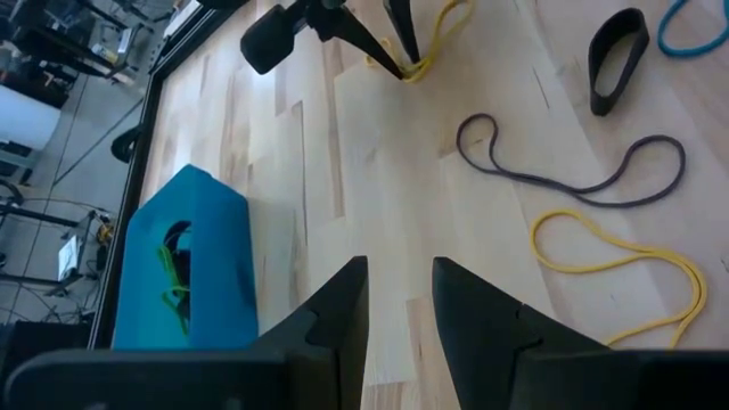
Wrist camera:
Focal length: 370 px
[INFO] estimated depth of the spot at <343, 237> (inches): 11.7
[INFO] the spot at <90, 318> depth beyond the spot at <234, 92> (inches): 80.5
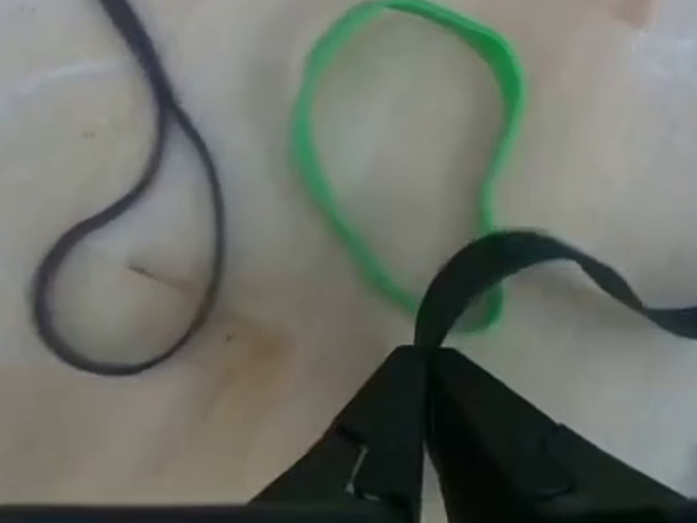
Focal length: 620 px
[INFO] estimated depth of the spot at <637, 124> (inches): 5.3
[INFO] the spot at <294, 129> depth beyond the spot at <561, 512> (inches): 2.5
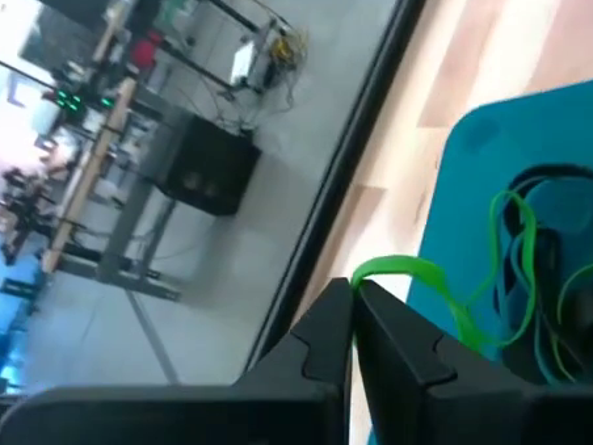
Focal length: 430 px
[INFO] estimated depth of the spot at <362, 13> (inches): 93.4
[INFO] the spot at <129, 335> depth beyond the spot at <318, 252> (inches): 123.7
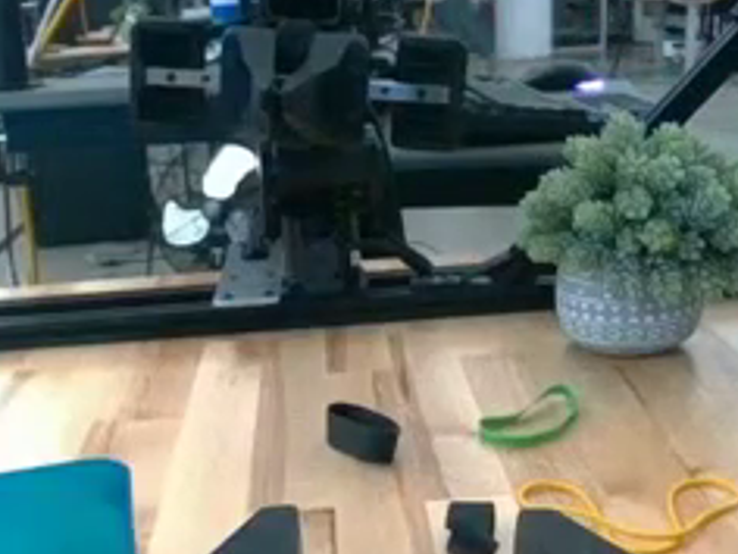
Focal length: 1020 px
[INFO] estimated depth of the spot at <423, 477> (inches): 15.9
